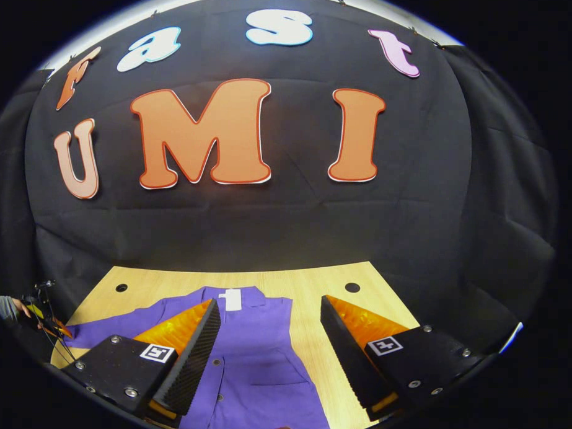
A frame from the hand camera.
### Point column 186, row 344 and point column 261, row 141: which of them is farther from the lens?
Point column 261, row 141.

### How far off is point column 272, row 315 from whoever took this picture?
499 mm.

### How far off is point column 340, row 185 from whoever took this picture?
554 mm.

### Checking: how far is point column 378, row 261 from my camera right now?
776 mm.

### Give me the range from the camera to point column 386, row 278.
815 mm.

### depth from camera for point column 222, row 321
464 mm.

### If I drew a straight line from point column 340, row 185 to point column 261, row 141, how long would it be?
259 mm.

